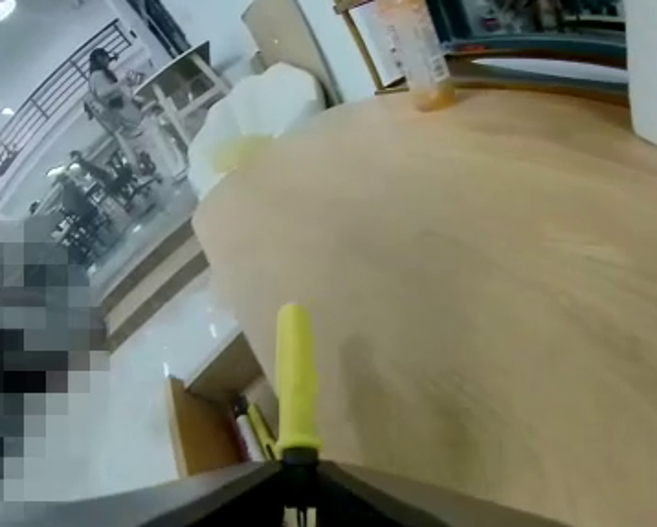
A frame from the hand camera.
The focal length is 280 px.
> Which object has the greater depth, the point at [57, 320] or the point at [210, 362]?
The farther one is the point at [210, 362].
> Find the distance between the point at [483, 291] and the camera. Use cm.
Looks like 16.0 cm.
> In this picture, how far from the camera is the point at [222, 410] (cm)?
I'd estimate 29.9 cm.
